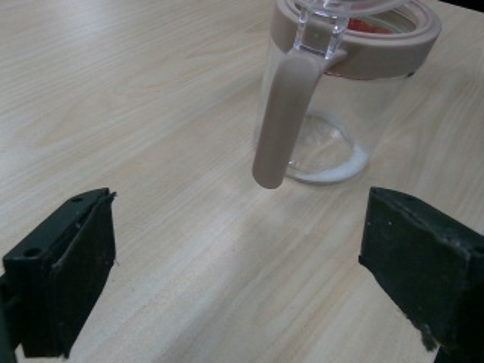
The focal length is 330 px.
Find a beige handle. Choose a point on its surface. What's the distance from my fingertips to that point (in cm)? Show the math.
Where the fingertips would meet: at (241, 203), depth ≈ 11.4 cm
Beige handle: at (303, 65), depth ≈ 13.3 cm
Ahead = object depth - fingertip depth = 13.3 - 11.4 = 1.9 cm
Right of the fingertips ≈ 2.7 cm
Down from the fingertips ≈ -5.5 cm
Total distance = √(ahead² + right² + down²) = √(1.9² + 2.7² + (-5.5)²) = 6.4 cm
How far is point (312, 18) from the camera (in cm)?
13.0
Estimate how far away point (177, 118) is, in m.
0.248
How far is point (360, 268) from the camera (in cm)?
17.2
